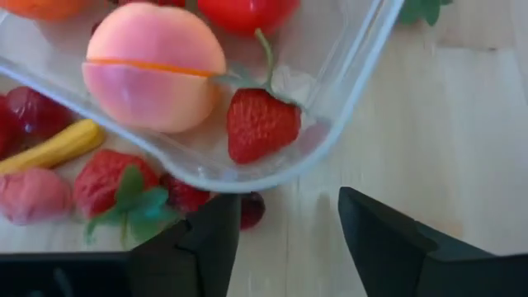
Which piece, right or left, would the tupperware at [328, 42] land in if the picture were sliced top to bottom at a point between the cherry at [44, 116] and the tupperware at [328, 42]? -> Right.
If the cherry at [44, 116] and the smaller strawberry at [253, 206] were accidentally swapped, on which side of the smaller strawberry at [253, 206] would the cherry at [44, 116] then be, right or left? -> Right.
